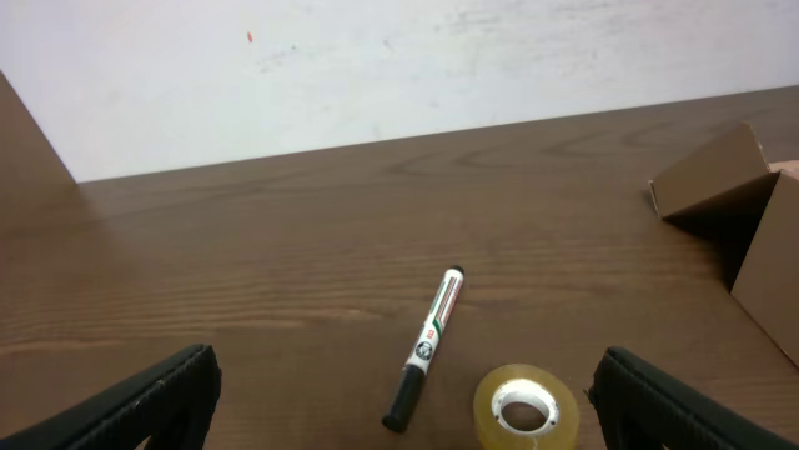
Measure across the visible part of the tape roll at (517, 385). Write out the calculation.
Real span ≈ 5.5 cm
Edge pixels: (473, 406), (577, 406)
Span in pixels = 577 - 473 = 104 px
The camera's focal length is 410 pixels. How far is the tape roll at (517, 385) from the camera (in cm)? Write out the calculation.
Distance = focal length * real span / span in pixels = 410 * 5.5 / 104 = 21.7 cm
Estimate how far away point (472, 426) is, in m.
0.24
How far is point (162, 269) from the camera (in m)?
0.42
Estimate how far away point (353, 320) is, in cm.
31.9
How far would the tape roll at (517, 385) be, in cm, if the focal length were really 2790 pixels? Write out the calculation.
Distance = focal length * real span / span in pixels = 2790 * 5.5 / 104 = 147.5 cm
